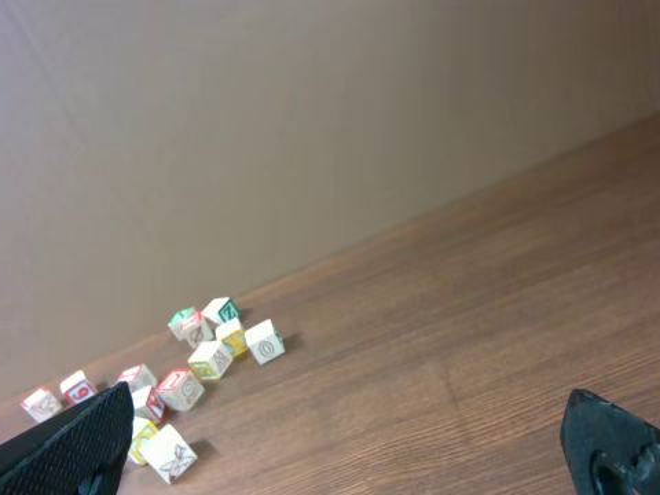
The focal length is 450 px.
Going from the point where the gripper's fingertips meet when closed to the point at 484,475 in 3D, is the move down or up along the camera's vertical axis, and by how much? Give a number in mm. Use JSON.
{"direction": "down", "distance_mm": 102}

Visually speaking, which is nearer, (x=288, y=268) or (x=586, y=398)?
(x=586, y=398)

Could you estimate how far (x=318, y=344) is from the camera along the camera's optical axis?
45.9 cm

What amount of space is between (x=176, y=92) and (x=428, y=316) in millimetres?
401

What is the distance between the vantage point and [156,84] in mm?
546

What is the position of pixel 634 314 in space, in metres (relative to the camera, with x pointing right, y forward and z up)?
(0.224, 0.316, -0.049)

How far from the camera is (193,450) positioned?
1.312ft

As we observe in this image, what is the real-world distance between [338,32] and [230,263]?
33.7 centimetres

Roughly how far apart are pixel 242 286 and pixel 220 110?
0.810ft

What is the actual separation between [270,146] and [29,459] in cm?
54.0

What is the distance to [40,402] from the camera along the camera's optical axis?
57.0 centimetres

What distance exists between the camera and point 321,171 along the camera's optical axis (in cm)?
59.8

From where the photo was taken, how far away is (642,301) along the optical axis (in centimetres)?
32.2

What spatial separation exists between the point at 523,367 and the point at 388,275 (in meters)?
0.22

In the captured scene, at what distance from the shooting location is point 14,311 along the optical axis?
2.123 ft

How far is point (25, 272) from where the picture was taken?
62.6 centimetres

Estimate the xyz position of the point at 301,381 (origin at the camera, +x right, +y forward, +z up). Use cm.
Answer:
(-2.6, 41.8, -12.5)

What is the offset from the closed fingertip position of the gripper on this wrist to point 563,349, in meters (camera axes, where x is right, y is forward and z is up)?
(0.166, 0.222, -0.040)

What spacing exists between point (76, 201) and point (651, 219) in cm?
66.0

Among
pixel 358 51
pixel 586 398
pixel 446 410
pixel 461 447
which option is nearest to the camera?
pixel 586 398

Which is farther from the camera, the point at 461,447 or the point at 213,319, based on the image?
the point at 213,319

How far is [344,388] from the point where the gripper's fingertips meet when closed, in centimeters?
30.2

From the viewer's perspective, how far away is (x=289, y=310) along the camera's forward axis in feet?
1.81

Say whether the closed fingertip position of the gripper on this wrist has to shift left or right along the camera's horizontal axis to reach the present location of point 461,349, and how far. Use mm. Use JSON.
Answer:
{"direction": "right", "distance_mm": 105}

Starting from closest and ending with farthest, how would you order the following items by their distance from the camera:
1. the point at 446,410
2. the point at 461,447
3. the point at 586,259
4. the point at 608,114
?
the point at 461,447 → the point at 446,410 → the point at 586,259 → the point at 608,114

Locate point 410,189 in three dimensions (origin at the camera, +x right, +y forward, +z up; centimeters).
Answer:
(11.2, 61.4, 8.1)

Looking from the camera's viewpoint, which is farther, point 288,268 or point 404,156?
point 288,268
